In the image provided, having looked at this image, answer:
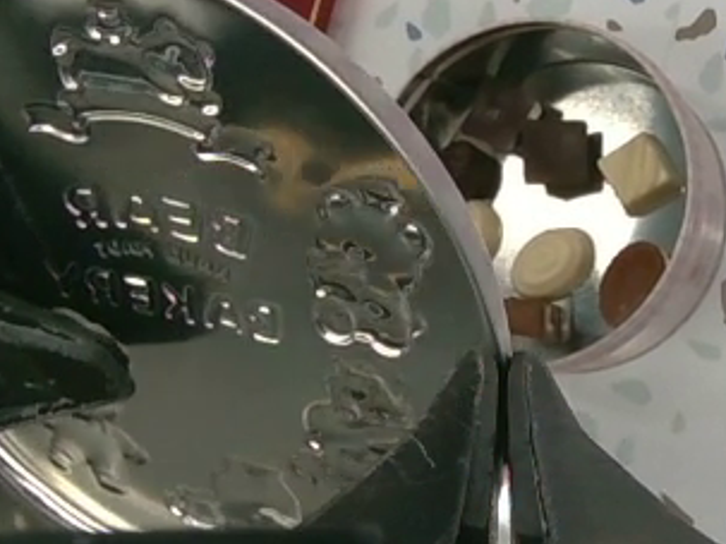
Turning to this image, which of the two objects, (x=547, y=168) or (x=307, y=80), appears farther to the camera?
(x=547, y=168)

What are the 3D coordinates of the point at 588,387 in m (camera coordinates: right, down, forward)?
(0.095, 0.049, 0.390)

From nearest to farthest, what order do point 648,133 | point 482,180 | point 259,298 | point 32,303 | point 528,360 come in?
point 528,360 < point 259,298 < point 32,303 < point 648,133 < point 482,180

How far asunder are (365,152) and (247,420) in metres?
0.06

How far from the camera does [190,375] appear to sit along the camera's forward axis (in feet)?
0.60

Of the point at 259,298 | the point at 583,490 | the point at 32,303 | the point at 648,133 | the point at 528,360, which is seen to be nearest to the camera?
the point at 583,490

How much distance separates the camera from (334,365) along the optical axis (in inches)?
6.66

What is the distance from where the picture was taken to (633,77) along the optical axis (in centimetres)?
38.2

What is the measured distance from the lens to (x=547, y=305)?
14.96 inches

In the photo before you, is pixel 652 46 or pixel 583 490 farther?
pixel 652 46

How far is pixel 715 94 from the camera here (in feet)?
1.22

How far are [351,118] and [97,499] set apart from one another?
104mm

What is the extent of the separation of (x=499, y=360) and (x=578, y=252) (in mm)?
251

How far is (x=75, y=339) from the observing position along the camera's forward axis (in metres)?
0.17

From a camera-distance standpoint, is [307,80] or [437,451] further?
[307,80]

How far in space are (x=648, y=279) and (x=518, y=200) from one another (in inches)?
3.02

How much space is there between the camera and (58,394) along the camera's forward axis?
17.4 cm

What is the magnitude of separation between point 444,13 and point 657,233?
6.00 inches

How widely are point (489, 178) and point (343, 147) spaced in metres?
0.27

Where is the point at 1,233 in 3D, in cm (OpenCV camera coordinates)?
(-6.6, -0.7, 18.6)

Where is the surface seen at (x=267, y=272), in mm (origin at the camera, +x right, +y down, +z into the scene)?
(-16, 0, 167)

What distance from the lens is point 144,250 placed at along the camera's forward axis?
17.6 cm

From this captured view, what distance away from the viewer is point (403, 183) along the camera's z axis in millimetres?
147
